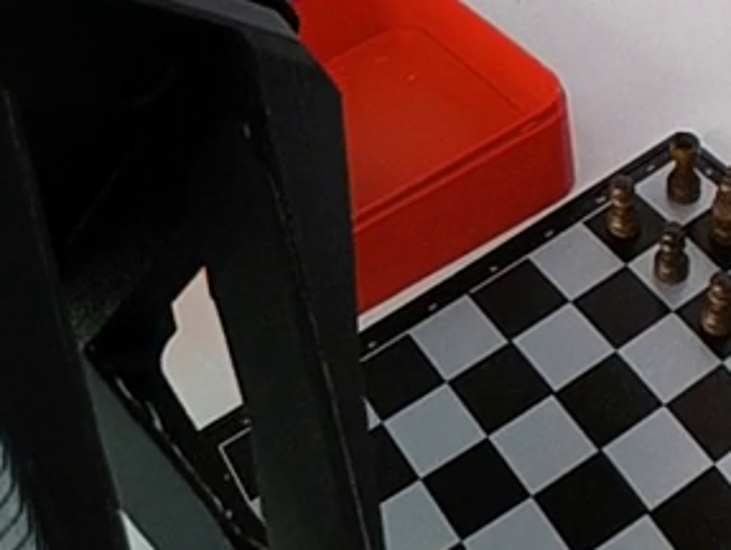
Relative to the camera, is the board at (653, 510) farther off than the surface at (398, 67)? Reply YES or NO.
NO.

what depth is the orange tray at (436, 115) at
48.4 cm.

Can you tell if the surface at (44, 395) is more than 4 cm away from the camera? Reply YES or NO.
YES.

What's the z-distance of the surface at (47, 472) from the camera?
6.4 cm.

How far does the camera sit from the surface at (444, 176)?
38.1 cm.

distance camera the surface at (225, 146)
10.9 cm.

